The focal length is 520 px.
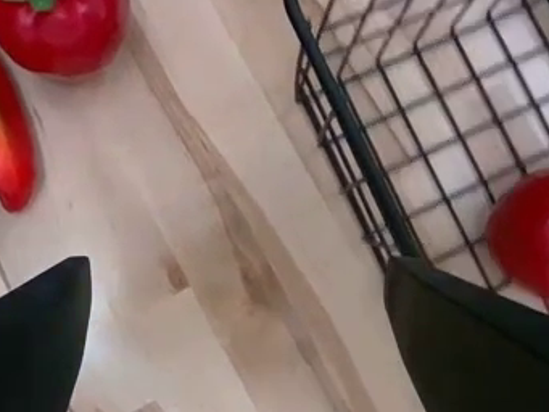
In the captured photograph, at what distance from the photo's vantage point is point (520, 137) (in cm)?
32.6

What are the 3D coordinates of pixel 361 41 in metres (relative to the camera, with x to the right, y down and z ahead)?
(0.050, -0.097, 0.316)

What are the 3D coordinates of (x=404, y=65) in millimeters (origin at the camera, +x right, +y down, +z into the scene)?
(75, -83, 319)

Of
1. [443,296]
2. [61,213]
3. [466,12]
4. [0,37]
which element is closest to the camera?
[443,296]

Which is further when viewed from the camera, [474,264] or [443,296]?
[474,264]

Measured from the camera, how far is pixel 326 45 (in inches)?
12.33

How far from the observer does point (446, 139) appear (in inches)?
12.52

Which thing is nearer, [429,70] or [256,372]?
[256,372]

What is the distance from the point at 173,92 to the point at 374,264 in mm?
149

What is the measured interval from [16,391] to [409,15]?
31.4cm

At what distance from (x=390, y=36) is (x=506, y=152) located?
0.312ft

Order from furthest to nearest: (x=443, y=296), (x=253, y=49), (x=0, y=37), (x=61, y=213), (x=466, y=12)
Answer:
1. (x=466, y=12)
2. (x=253, y=49)
3. (x=61, y=213)
4. (x=0, y=37)
5. (x=443, y=296)

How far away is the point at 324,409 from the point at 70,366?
8.77 inches

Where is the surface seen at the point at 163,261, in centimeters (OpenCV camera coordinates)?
(-6.1, 3.0, 28.1)

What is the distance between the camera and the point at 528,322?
0.083 meters

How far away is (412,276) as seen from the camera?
0.108 meters

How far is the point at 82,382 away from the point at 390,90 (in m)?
0.236

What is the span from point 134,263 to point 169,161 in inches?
2.34

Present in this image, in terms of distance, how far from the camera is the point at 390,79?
0.317m

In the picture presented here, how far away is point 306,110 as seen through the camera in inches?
12.01

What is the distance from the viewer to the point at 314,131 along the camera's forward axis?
1.001 feet

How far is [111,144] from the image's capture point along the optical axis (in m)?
0.283

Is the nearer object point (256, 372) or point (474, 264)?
point (256, 372)
